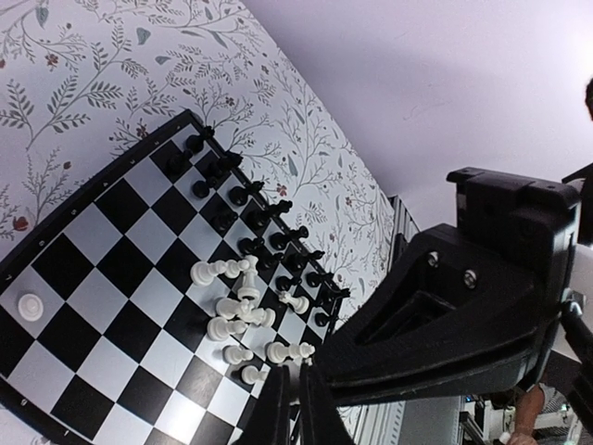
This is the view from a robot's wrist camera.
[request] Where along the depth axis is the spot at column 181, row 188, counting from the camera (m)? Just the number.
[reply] 0.251
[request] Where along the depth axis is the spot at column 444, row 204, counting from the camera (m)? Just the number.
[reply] 0.710
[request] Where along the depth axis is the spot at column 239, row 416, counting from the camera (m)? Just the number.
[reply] 0.216
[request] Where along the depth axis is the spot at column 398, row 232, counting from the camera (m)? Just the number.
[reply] 0.647
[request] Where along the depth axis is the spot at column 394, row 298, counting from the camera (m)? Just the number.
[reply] 0.117
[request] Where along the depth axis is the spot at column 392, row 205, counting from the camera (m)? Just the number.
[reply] 0.689
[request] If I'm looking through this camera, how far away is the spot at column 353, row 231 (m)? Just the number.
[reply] 0.487
